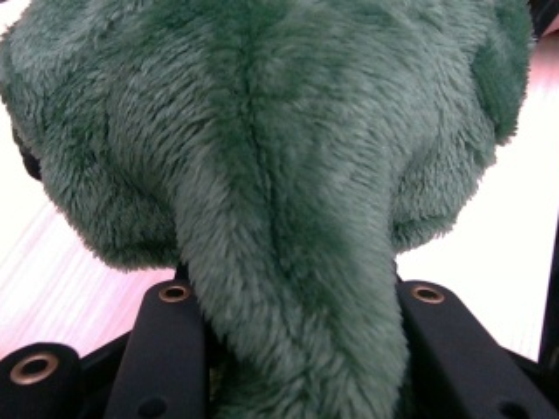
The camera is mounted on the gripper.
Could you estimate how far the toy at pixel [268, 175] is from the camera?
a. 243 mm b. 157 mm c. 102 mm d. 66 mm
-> d
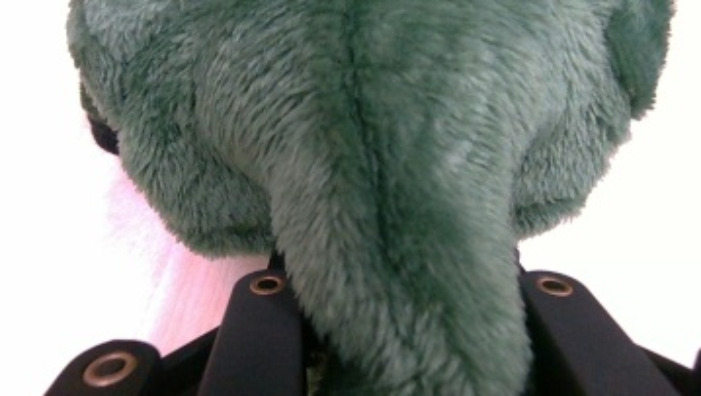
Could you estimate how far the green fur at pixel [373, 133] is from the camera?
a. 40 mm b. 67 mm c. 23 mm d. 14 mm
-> b
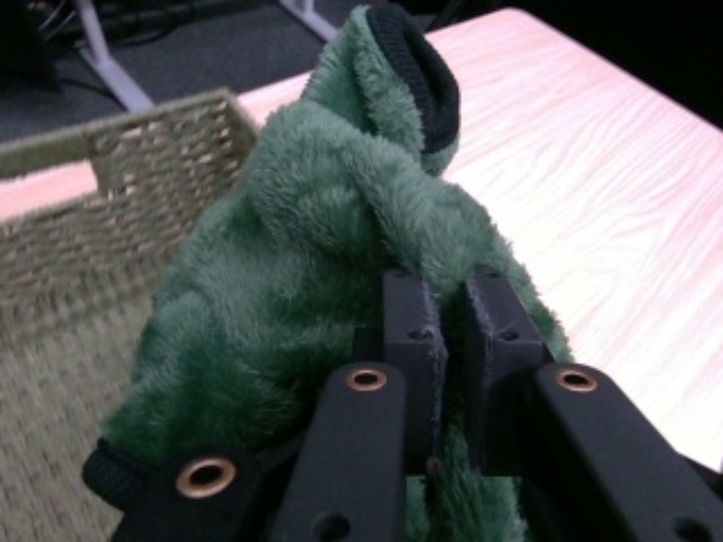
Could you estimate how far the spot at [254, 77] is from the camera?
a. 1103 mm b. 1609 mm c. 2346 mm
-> b
